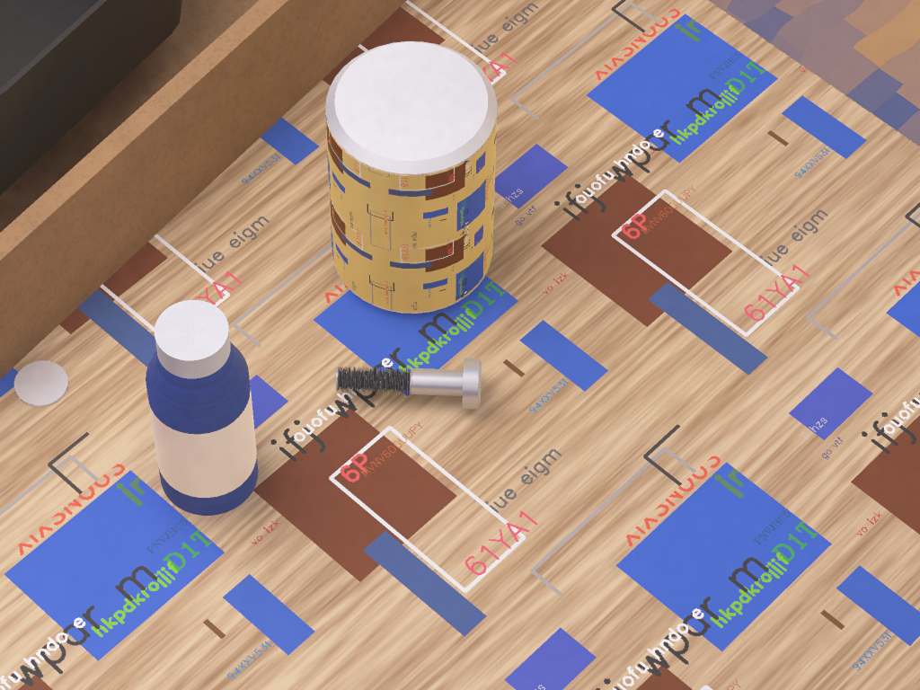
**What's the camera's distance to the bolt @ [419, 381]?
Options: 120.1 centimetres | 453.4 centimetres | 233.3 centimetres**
120.1 centimetres

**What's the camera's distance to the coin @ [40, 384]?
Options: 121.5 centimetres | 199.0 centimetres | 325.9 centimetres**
121.5 centimetres

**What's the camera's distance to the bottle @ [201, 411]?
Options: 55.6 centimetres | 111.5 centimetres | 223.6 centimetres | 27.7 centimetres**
111.5 centimetres

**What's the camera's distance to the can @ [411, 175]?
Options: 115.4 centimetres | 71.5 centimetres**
115.4 centimetres

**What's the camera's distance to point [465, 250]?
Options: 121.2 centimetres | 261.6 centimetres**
121.2 centimetres

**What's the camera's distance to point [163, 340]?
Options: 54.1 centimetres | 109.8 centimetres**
109.8 centimetres

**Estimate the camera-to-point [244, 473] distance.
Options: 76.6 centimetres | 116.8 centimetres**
116.8 centimetres

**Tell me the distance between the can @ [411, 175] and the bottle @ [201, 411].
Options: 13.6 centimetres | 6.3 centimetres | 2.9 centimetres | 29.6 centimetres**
13.6 centimetres

